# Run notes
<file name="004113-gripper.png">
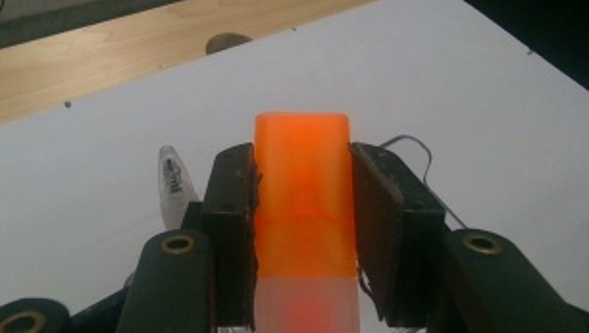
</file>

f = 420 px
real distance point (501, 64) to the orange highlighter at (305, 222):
37.5 centimetres
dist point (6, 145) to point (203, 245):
24.8 centimetres
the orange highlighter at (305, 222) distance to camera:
9.7 centimetres
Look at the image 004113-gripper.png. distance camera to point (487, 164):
32.4 centimetres
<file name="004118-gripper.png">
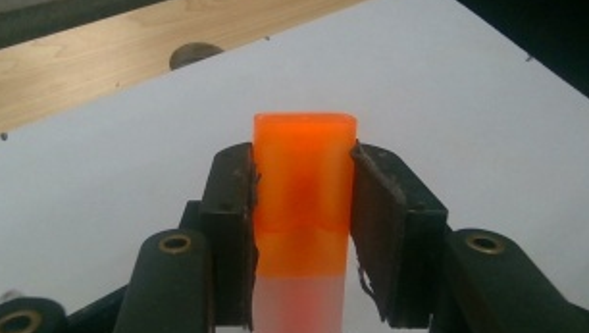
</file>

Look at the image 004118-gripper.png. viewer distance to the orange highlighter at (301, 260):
9.6 centimetres
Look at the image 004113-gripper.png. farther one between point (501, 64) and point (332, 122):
point (501, 64)
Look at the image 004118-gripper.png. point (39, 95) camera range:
28.8 centimetres
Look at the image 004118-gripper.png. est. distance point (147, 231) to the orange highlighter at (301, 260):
15.6 centimetres
